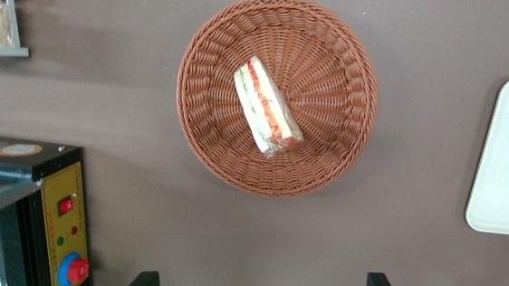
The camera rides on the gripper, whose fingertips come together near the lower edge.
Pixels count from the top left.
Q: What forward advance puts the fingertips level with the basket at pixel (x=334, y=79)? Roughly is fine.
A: 0.40 metres ahead.
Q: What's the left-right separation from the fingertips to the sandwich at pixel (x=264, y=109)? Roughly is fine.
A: That's 0.02 metres left.
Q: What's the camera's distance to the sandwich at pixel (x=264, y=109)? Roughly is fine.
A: Roughly 0.47 metres.
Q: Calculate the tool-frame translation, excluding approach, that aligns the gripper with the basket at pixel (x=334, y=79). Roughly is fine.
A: The gripper should go 0.08 metres right and 0.12 metres up.
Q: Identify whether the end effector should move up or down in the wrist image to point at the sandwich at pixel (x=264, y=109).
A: Up, in the image.
